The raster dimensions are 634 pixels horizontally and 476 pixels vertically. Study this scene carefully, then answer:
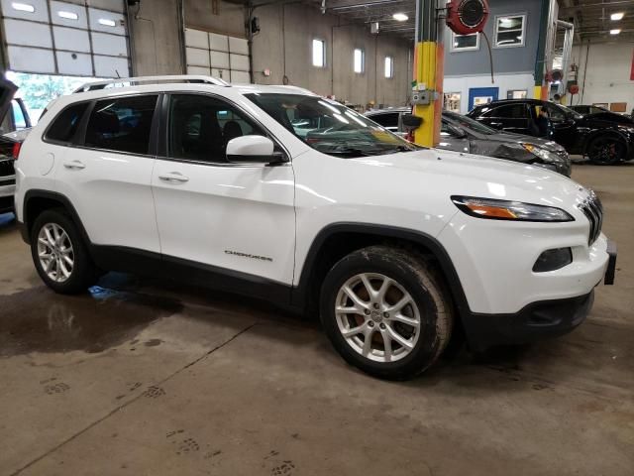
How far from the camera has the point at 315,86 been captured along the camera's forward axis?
22344 mm

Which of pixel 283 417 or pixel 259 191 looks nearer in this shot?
pixel 283 417

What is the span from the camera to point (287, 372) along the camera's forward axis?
9.24 ft

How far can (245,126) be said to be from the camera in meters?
3.04

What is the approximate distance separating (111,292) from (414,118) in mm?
3375

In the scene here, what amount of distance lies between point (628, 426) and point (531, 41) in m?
17.8

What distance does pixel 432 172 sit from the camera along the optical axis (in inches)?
102

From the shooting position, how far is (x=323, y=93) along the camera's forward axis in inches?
911

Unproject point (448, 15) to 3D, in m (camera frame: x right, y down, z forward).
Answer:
(1.55, -2.63, 6.02)

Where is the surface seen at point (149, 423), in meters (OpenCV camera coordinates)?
(-0.77, 0.86, 2.34)

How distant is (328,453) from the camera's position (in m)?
2.13

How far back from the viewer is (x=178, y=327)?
3.41m

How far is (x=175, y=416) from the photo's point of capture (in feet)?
7.88

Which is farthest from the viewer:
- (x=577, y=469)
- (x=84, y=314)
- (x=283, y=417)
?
(x=84, y=314)

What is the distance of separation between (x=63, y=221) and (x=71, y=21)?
11519 mm

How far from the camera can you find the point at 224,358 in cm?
298

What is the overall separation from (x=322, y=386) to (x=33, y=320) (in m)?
2.22

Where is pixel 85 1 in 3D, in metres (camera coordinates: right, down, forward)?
(-6.01, -6.14, 13.22)

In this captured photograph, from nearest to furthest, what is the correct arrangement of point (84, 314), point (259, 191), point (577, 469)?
point (577, 469) < point (259, 191) < point (84, 314)

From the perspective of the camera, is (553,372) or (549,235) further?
(553,372)

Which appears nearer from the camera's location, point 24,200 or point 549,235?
point 549,235

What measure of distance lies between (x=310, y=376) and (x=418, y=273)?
844 mm

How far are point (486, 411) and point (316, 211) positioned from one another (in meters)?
1.28
